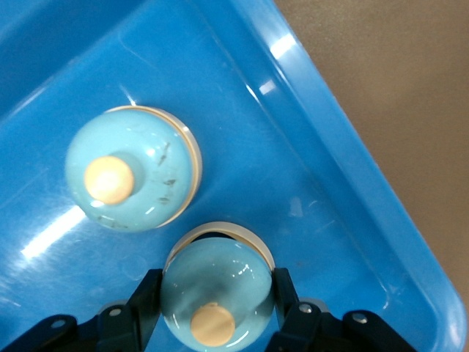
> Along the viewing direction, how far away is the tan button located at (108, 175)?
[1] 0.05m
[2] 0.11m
2
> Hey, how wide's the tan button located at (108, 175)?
0.02m
